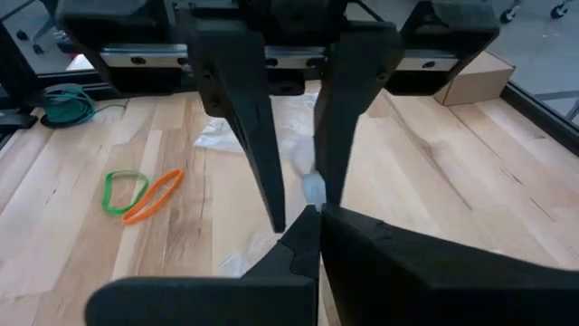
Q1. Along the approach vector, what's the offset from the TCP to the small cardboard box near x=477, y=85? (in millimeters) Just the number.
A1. 353

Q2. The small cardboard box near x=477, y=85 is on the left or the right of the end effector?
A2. right

